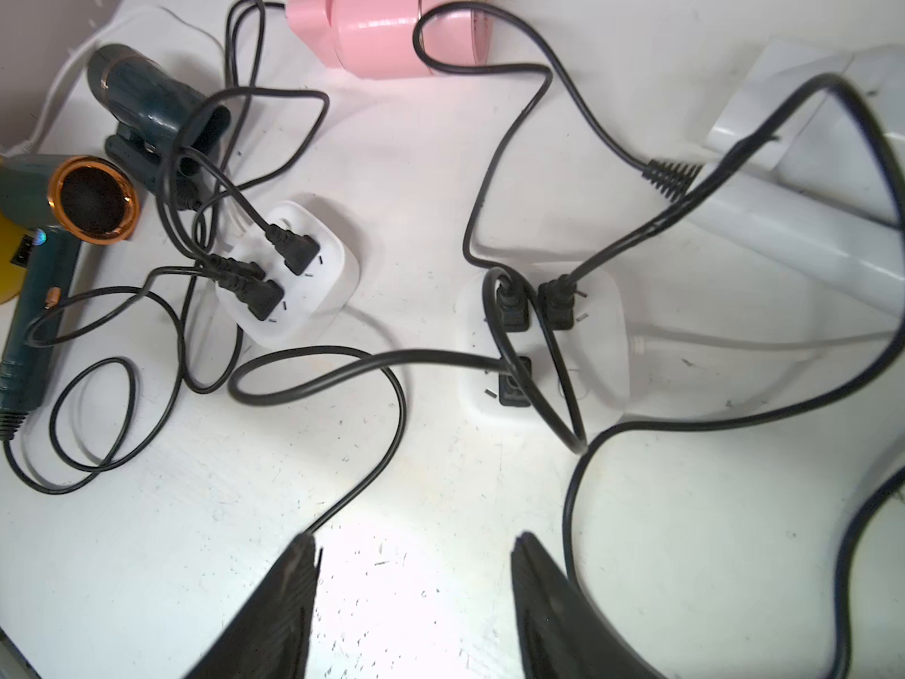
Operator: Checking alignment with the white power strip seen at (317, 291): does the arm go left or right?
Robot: left
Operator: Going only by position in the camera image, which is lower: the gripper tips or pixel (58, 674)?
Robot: pixel (58, 674)
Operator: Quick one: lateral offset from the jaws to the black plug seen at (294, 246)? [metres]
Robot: 0.086 to the left
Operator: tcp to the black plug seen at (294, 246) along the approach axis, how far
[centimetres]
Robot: 20.2
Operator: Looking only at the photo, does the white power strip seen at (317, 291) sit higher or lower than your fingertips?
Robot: higher
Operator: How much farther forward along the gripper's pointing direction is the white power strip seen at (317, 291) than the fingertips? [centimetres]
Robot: 19.9
